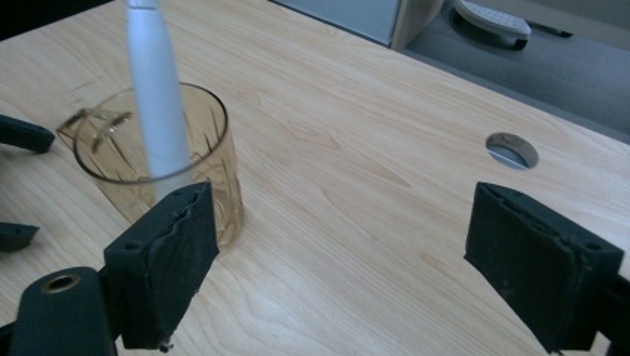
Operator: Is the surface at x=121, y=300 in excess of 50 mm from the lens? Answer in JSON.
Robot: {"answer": true}
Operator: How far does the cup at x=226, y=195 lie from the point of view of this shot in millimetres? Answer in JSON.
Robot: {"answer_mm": 199}
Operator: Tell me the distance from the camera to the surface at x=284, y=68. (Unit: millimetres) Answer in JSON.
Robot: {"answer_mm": 377}
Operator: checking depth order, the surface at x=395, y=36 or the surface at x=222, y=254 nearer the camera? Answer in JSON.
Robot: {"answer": "surface at x=222, y=254"}
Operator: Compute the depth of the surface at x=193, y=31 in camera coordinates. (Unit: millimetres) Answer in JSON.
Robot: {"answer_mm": 416}
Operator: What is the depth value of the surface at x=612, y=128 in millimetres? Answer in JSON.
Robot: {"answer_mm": 1208}
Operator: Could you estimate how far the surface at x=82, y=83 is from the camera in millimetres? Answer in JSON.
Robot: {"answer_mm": 343}
